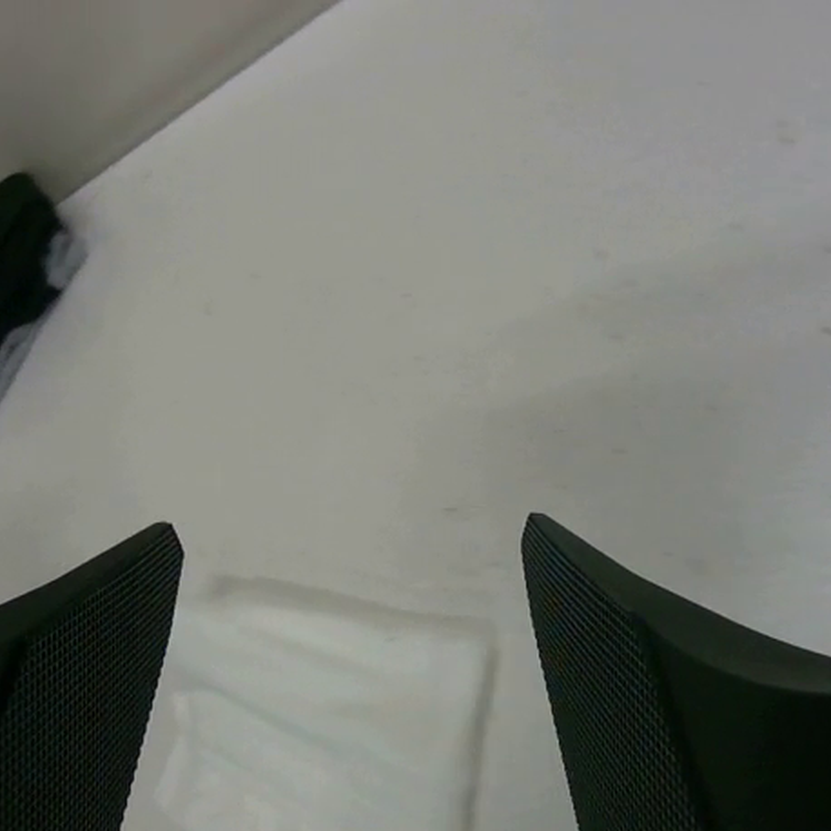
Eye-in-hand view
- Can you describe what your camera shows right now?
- Two dark gripper fingers reach over a pale surface, with a white, cloth-like item between them and a dark item with grey parts at the left edge.
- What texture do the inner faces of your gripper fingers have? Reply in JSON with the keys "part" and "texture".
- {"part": "inner faces of the gripper fingers", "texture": "fine grid of small bumps"}
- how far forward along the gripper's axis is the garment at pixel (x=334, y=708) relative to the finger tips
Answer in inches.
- approximately 1.3 in
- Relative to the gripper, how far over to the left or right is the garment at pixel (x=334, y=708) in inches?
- left 0.5 in
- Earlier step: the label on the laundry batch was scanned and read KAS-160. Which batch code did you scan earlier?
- KAS-160
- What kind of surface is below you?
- It is a plain, pale surface with a few small specks and faint marks.
